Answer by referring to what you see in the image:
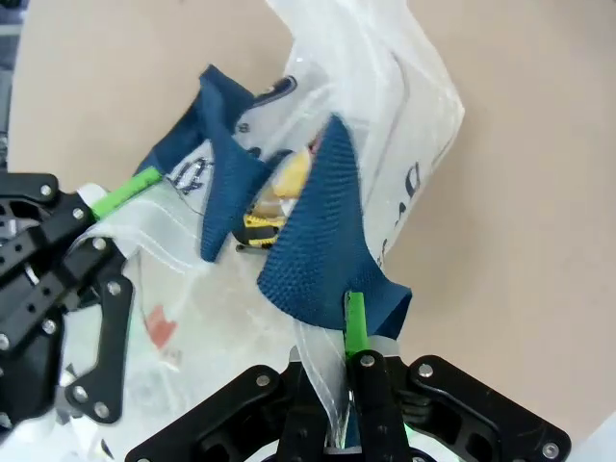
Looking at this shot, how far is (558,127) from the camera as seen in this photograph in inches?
11.22

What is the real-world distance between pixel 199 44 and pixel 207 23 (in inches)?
1.05

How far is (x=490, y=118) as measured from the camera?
303 mm

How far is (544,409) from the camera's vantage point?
409 mm

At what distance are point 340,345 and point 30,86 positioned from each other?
64.3 centimetres

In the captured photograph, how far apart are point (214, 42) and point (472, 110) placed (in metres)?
0.286

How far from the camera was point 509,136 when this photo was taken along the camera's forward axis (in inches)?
11.96

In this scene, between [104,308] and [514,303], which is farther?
[514,303]

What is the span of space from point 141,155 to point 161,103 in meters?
0.074

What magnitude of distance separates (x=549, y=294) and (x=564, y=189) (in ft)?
0.426

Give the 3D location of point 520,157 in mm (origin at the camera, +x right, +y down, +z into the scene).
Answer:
(219, -84, 308)

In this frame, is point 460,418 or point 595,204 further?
point 595,204

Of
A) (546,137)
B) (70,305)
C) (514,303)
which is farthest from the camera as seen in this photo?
(514,303)

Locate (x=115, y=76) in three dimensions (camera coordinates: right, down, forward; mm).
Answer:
(-257, -215, 376)

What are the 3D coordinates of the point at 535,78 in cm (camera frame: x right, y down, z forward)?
(23.1, -16.3, 27.5)

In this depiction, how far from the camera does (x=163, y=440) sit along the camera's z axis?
0.073 metres

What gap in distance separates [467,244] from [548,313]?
15.4cm

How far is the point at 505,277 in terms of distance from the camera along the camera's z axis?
0.356 m

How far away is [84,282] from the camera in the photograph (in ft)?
0.374

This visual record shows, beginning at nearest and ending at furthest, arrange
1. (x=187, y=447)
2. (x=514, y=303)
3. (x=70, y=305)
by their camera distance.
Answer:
(x=187, y=447), (x=70, y=305), (x=514, y=303)

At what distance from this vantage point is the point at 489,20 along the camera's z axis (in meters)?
0.266

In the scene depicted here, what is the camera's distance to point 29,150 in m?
0.457
